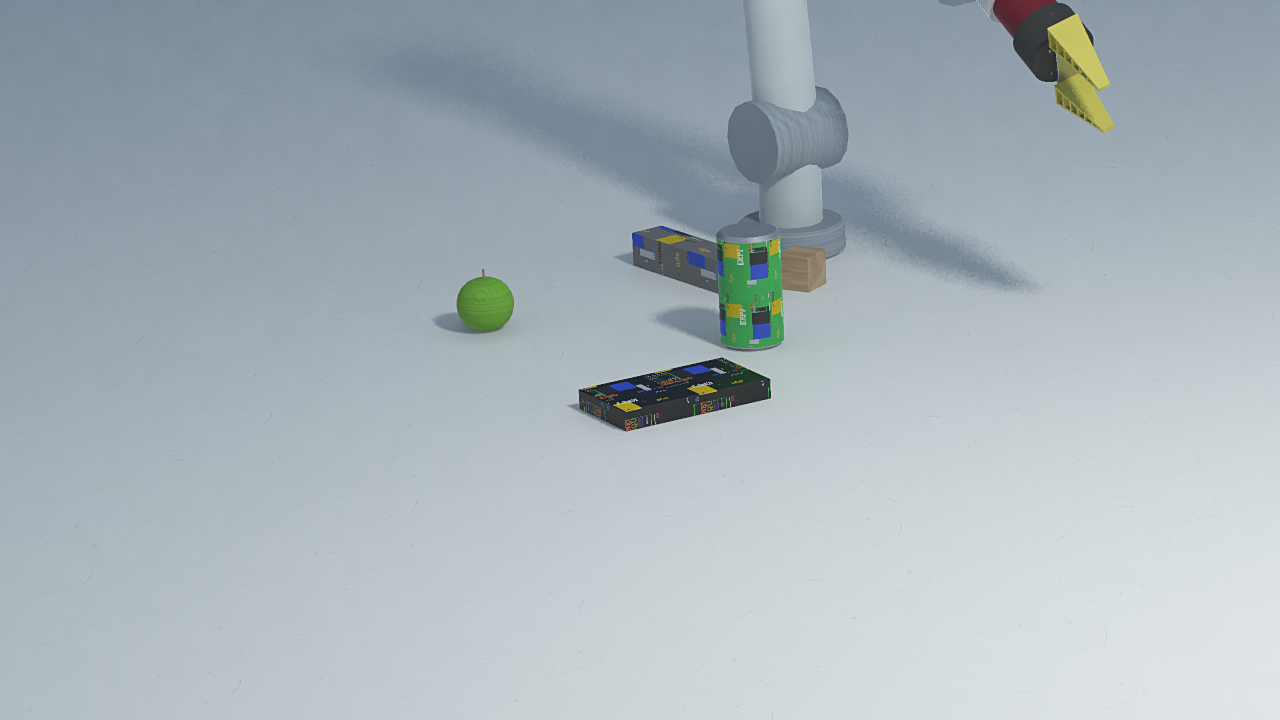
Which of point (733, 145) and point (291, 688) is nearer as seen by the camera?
point (291, 688)

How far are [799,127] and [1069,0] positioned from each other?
1.266m

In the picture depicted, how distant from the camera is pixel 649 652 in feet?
12.914

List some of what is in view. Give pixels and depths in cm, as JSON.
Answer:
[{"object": "can", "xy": [750, 286], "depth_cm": 472.1}, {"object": "block", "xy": [803, 268], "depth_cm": 493.3}]

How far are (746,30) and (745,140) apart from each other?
0.120 metres

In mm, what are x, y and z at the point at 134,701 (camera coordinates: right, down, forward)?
(-426, 288, 3883)

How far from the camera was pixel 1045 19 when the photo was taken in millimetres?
4652

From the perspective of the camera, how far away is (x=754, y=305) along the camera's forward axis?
15.510 ft

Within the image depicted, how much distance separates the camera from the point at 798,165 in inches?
198.00

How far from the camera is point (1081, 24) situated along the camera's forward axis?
4.615 metres

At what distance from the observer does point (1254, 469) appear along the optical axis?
4318mm

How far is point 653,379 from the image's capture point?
460.1 centimetres

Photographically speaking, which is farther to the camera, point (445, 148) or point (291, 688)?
point (445, 148)

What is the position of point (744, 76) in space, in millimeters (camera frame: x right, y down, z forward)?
(133, -361, 5871)

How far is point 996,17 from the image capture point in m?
4.721

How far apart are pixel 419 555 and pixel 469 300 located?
0.678m

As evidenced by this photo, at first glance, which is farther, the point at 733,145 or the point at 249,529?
the point at 733,145

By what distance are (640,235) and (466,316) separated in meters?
0.291
